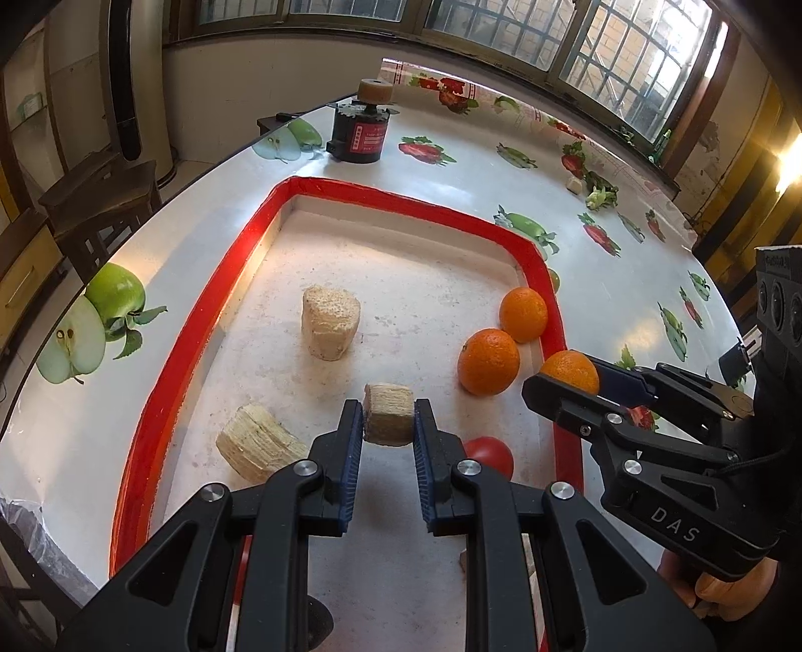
Planning a pinch grasp on the beige chunk at 389,419: how wide is it?
1.8 cm.
Guess how far the red label at 359,136 is from the lens.
26.7 cm.
The beige chunk at 389,419 — depth?
10.8 cm.
The red-rimmed white tray at 211,321 and the red tomato at 491,454: distance?
15.1 cm.
